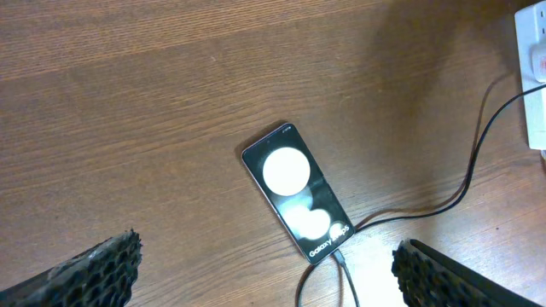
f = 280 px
Input: Could you estimate how far pixel (512, 198) is from the camera?
Options: 1126 mm | 419 mm | 1845 mm | 687 mm
Output: 419 mm
Input: Judge whether pixel (345, 233) lies more than 800 mm away from the camera.
Options: No | Yes
Output: No
Input: Pixel (95, 273) or pixel (522, 262), which one's closer?
Options: pixel (522, 262) | pixel (95, 273)
Output: pixel (95, 273)
Input: From the camera, how far is pixel (57, 250)?
Options: 527 mm | 276 mm
Output: 276 mm
Input: Find the depth of pixel (323, 165).
Options: 1241 mm | 2374 mm | 339 mm | 648 mm
Output: 339 mm
